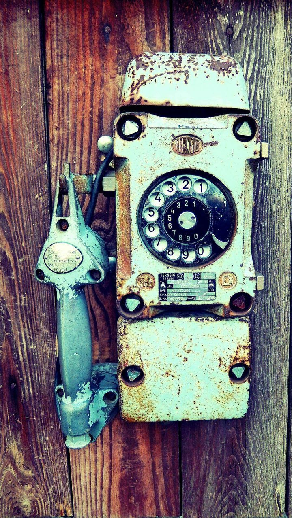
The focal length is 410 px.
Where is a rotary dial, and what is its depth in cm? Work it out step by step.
Pixel: (186, 219)
Edges: (138, 208), (233, 231)
Span in the image = √((233 - 138)² + (231 - 208)²) = 98 px
True span ≈ 7.8 cm
Distance = focal length × true span / span in the image = 410 × 7.8 / 98 = 32.6 cm
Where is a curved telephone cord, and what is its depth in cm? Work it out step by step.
Pixel: (96, 188)
Edges: (86, 224), (111, 149)
Span in the image = √((111 - 86)² + (224 - 149)²) = 79 px
True span ≈ 6.7 cm
Distance = focal length × true span / span in the image = 410 × 6.7 / 79 = 34.8 cm
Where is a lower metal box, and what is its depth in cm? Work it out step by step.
Pixel: (184, 368)
Edges: (118, 371), (249, 364)
Span in the image = √((249 - 118)² + (371 - 364)²) = 131 px
True span ≈ 10.7 cm
Distance = focal length × true span / span in the image = 410 × 10.7 / 131 = 33.5 cm
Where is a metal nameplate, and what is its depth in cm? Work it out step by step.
Pixel: (187, 286)
Edges: (159, 287), (215, 285)
Span in the image = √((215 - 159)² + (287 - 285)²) = 56 px
True span ≈ 4.5 cm
Distance = focal length × true span / span in the image = 410 × 4.5 / 56 = 32.9 cm
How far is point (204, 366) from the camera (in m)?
0.331
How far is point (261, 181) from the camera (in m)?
0.393
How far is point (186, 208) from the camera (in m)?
0.323
